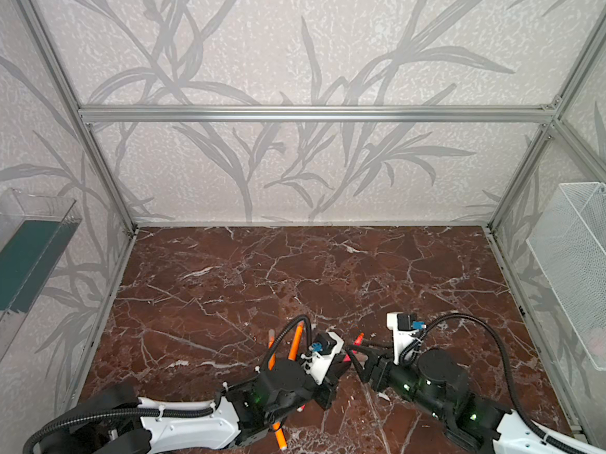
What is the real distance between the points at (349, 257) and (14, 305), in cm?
82.2
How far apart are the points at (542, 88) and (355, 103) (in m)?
0.453
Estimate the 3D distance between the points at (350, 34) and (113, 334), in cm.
92.4
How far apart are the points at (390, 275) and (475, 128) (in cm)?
45.9
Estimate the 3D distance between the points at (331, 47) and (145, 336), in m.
0.834
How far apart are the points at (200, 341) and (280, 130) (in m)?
0.593
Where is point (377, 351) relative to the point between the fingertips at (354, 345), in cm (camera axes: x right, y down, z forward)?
2.9, -0.7, -8.3
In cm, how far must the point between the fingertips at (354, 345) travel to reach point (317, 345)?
13.8
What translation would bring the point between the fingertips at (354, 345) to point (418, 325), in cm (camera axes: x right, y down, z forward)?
9.9, -5.7, -9.8
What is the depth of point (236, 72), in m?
0.908
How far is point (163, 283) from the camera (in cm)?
109.8
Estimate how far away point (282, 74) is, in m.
0.916
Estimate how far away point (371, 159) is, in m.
1.105
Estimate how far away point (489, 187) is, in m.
1.179
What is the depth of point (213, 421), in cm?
55.8
